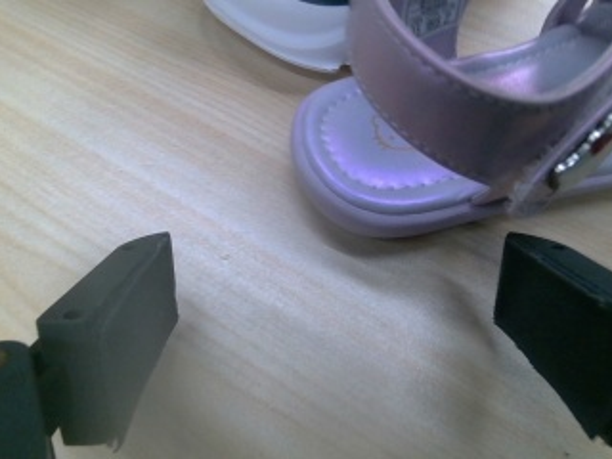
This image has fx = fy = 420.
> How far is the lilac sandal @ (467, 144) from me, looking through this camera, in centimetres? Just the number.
7.5
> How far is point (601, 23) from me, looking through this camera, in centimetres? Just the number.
12.3
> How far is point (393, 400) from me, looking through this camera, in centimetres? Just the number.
9.9
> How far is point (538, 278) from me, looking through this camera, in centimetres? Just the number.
7.7
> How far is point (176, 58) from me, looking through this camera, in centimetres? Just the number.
14.7
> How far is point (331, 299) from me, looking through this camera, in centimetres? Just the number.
11.0
